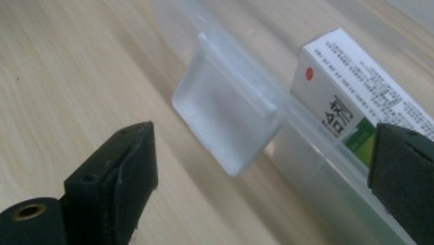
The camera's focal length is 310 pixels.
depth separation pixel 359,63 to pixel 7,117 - 11 cm
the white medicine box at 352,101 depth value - 15 cm
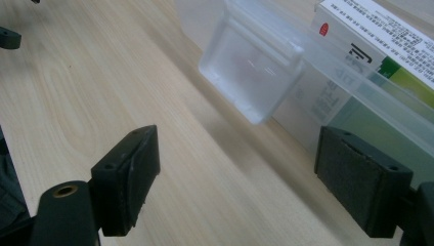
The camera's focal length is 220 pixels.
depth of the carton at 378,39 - 12 cm
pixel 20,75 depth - 25 cm
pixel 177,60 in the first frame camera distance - 28 cm
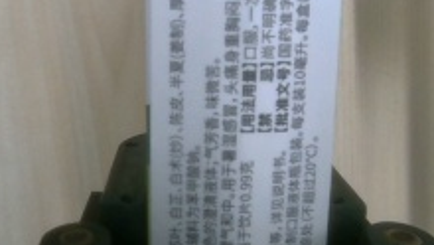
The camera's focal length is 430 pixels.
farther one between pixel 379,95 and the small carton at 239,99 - pixel 379,95
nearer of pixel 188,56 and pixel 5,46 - pixel 188,56
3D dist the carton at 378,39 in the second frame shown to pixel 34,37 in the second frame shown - 36 cm
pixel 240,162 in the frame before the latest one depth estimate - 19 cm
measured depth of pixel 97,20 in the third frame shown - 17 cm
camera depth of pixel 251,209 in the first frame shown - 22 cm
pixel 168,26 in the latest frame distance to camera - 6 cm
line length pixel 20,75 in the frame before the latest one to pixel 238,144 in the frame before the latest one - 26 cm
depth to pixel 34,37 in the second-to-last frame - 28 cm
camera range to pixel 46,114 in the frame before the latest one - 23 cm
